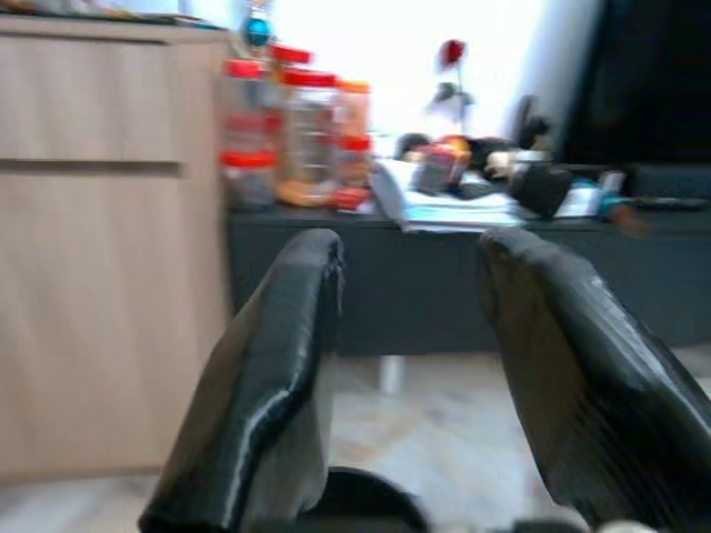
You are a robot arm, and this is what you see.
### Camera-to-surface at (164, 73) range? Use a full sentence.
In camera coordinates, the surface at (164, 73) has a depth of 0.571 metres.

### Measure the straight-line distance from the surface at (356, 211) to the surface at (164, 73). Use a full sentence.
The direct distance between the surface at (356, 211) and the surface at (164, 73) works out to 0.453 metres.

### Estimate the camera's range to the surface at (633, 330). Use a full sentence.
The depth of the surface at (633, 330) is 0.062 metres.

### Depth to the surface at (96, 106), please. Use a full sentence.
The surface at (96, 106) appears at a camera distance of 0.578 metres.

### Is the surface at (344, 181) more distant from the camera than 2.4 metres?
no

